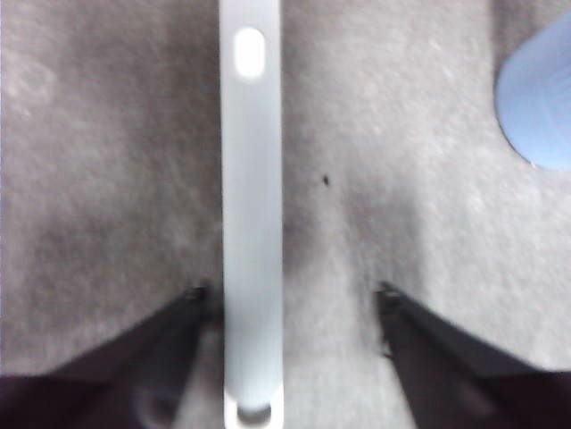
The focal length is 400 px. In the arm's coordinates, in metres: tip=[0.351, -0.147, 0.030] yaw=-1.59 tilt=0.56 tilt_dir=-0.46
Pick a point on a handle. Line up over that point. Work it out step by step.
Handle: pixel (251, 215)
Spot straight below the gripper: (280, 307)
Gap right in the picture ≈ -0.015 m
Gap up in the picture ≈ 0.029 m
Picture right, in the arm's axes = (cos(yaw), sin(yaw)) = (cos(-1.59), sin(-1.59)) = (-0.019, -1.000)
Picture up, in the arm's axes = (-sin(yaw), cos(yaw)) = (1.000, -0.019)
Move = gap right × picture right + gap up × picture up = -0.015 × (-0.019, -1.000) + 0.029 × (1.000, -0.019) = (0.029, 0.014) m
Target = tip + move = (0.351, -0.147) + (0.029, 0.014) = (0.380, -0.133) m
Distance to move = √(0.029² + 0.014²) = 0.032 m
Lined up before moving (within 0.02 m)? 0.032 ≥ 0.02, so no
